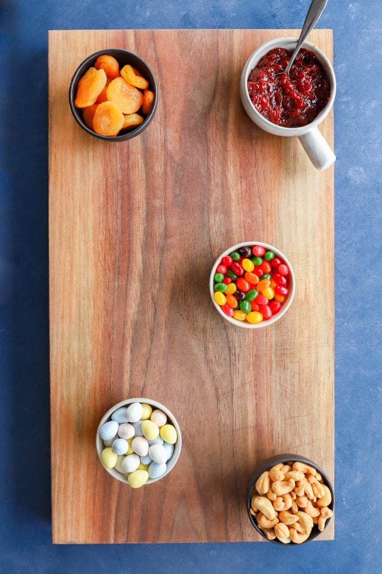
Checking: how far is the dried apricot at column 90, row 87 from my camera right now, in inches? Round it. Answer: 28
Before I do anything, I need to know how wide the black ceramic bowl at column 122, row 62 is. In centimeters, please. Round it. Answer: 10
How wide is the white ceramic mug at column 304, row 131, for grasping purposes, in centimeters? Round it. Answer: 9
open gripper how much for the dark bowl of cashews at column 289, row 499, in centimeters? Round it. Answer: 10
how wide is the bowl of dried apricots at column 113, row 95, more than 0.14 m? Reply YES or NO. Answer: NO.
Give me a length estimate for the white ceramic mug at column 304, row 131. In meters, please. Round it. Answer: 0.15
